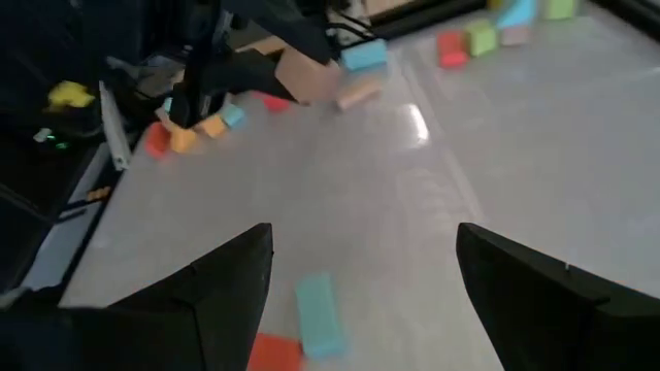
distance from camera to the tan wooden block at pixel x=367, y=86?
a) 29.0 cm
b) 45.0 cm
b
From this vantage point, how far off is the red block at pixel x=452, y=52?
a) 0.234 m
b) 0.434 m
b
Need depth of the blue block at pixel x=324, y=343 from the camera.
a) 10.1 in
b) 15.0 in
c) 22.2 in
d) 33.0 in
a
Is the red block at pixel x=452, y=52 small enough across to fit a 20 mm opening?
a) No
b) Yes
a
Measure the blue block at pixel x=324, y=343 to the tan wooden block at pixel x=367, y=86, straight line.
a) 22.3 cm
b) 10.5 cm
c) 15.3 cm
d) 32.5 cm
d
